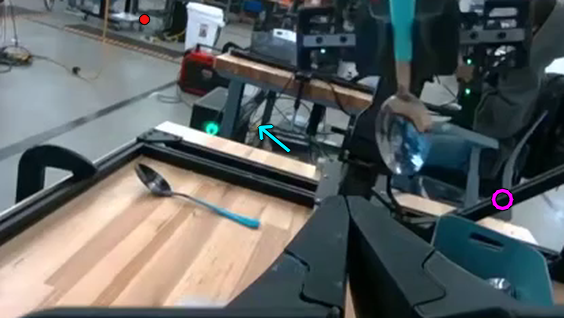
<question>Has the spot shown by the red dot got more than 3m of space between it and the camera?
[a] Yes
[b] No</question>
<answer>[a] Yes</answer>
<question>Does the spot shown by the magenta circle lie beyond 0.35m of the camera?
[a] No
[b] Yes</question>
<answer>[b] Yes</answer>
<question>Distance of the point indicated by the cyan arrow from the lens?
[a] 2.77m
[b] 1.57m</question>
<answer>[a] 2.77m</answer>
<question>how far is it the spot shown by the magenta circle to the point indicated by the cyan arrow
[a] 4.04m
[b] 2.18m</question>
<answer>[b] 2.18m</answer>
